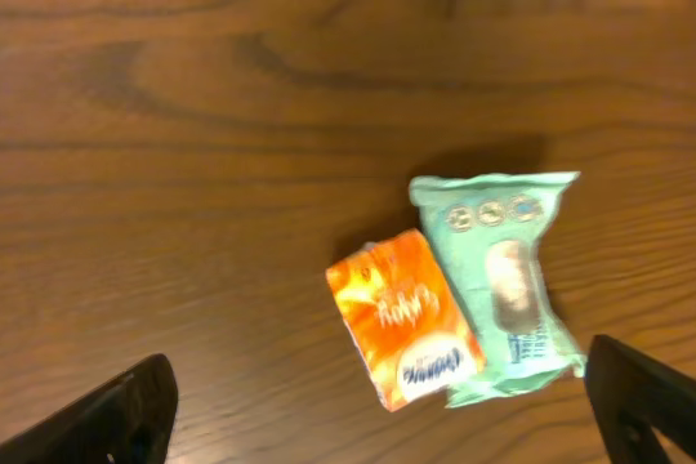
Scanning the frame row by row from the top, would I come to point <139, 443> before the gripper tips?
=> No.
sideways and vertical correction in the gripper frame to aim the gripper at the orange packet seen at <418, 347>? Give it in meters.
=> Aligning the claw with the orange packet seen at <418, 347> in the gripper's own frame takes 0.022 m right and 0.057 m down.
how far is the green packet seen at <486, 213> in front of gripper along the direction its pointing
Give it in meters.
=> That'd be 0.119 m.
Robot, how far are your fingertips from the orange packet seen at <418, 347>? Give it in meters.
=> The orange packet seen at <418, 347> is 0.100 m away.
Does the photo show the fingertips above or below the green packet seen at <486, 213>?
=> In the photo, the fingertips are below the green packet seen at <486, 213>.
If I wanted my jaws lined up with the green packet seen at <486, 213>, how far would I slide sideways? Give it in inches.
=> Close to 2.2 in right.
